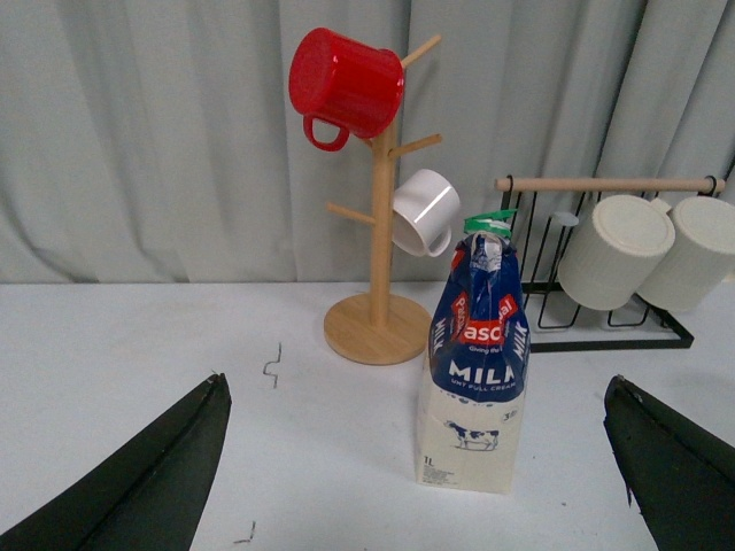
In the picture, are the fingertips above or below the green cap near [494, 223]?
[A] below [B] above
[A]
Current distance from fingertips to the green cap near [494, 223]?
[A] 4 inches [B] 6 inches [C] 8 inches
[C]
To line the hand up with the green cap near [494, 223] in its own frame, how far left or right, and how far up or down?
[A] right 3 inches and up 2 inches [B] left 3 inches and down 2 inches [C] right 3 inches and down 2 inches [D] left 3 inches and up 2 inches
[C]
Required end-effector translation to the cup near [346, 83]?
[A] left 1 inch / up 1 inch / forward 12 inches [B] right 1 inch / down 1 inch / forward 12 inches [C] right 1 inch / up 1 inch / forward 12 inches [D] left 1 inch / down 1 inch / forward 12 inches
[A]
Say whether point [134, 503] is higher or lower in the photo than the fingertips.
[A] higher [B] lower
[B]
